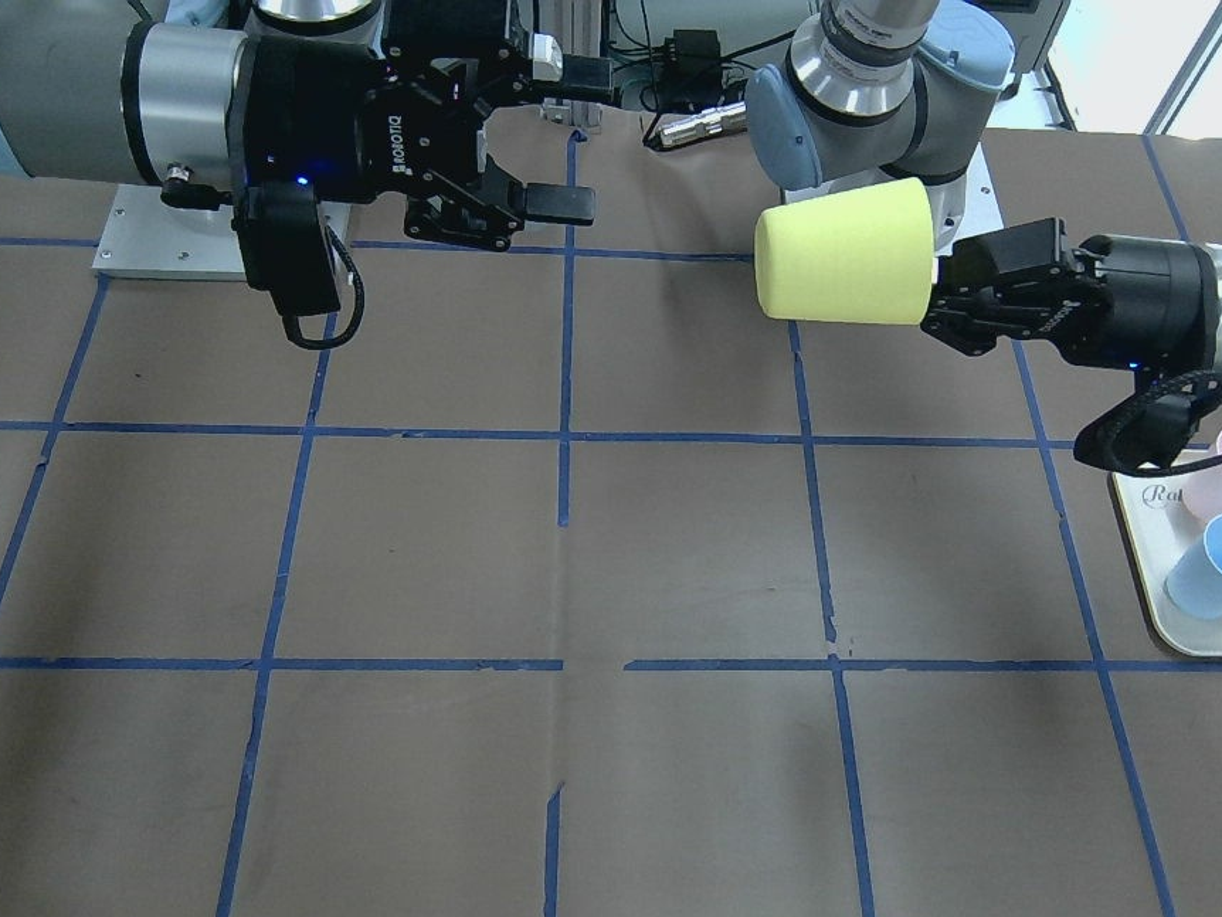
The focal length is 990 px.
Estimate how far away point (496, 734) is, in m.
0.821
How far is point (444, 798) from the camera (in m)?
0.793
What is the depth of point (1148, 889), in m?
0.781
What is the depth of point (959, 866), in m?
0.783
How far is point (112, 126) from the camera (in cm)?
45.5
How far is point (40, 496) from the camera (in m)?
0.910
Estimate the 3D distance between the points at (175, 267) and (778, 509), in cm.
68.0
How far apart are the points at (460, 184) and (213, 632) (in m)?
0.513
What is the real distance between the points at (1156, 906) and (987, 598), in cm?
27.8
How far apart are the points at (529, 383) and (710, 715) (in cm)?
38.3
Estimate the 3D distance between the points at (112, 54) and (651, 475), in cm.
58.4
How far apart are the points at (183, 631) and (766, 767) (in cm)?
51.0
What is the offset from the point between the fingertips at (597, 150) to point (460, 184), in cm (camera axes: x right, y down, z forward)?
-7.2, 1.6, 0.5
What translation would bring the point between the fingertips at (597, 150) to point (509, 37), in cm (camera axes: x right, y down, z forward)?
-3.6, -2.3, -7.3
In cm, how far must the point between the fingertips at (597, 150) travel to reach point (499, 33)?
8.9
